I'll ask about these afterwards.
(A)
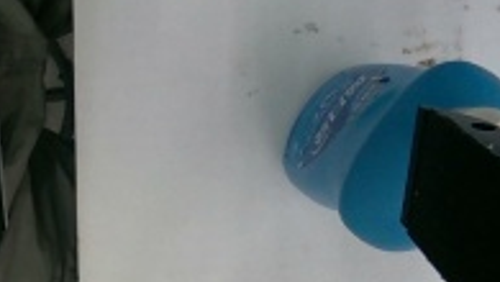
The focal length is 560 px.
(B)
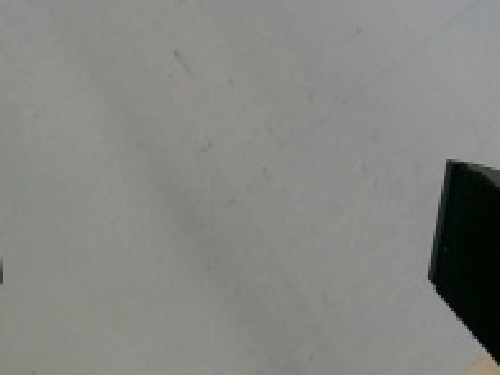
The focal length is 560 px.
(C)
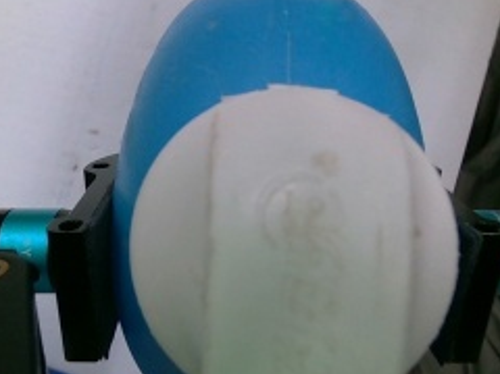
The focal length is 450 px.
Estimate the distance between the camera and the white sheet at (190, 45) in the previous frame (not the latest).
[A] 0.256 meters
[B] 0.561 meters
[A]
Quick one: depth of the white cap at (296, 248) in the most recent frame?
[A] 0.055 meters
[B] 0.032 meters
[A]
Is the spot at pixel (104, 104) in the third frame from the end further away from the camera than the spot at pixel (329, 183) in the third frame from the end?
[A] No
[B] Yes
[B]
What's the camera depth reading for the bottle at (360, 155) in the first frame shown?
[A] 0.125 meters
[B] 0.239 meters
[B]
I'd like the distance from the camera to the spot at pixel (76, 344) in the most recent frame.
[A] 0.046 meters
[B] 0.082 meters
[B]
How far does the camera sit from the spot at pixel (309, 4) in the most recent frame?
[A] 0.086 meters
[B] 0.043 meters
[A]
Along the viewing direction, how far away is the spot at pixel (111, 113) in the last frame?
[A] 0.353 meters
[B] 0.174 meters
[A]
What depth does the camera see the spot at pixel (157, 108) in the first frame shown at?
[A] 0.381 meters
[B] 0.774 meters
[A]
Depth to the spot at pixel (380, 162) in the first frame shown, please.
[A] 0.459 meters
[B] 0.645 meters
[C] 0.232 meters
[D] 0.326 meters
[C]
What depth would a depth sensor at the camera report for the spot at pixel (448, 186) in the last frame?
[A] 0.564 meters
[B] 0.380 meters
[B]
